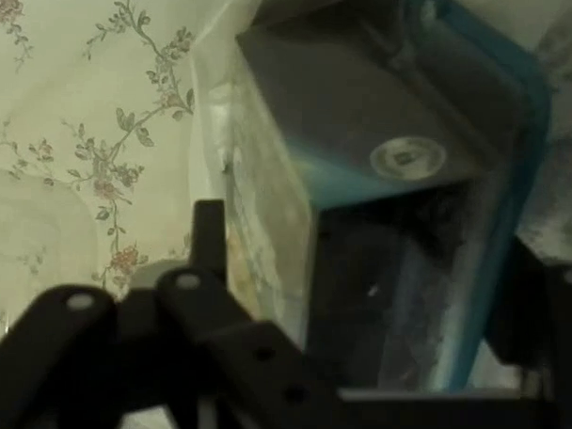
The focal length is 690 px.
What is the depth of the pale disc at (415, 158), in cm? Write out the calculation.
Physical size ≈ 1.5 cm
Opposite edges: (369, 158), (447, 158)
Apparent size = 447 − 369 = 78 px
Depth = focal length × physical size / apparent size = 690 × 1.5 / 78 = 13.3 cm
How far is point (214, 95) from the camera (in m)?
0.21
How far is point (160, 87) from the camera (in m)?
0.39
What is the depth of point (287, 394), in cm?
8.8
